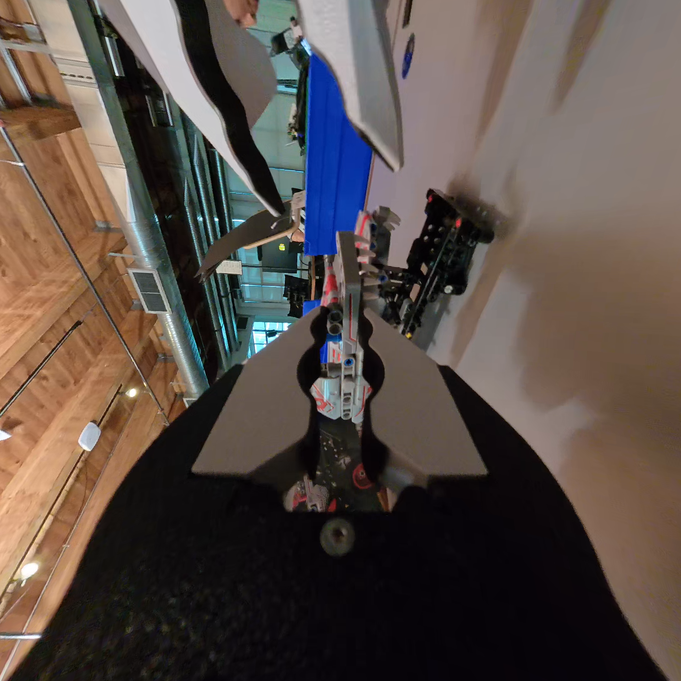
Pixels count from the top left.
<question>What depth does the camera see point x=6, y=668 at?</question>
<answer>2.569 m</answer>
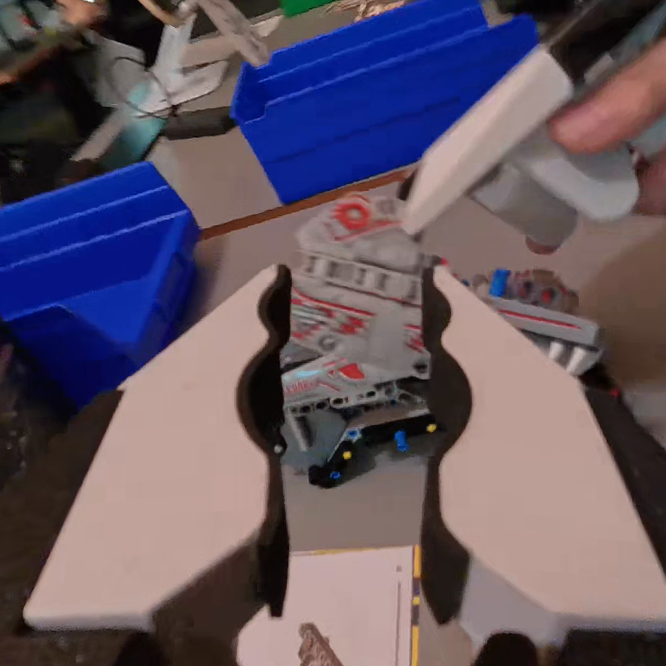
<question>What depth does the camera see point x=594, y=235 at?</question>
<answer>0.401 m</answer>
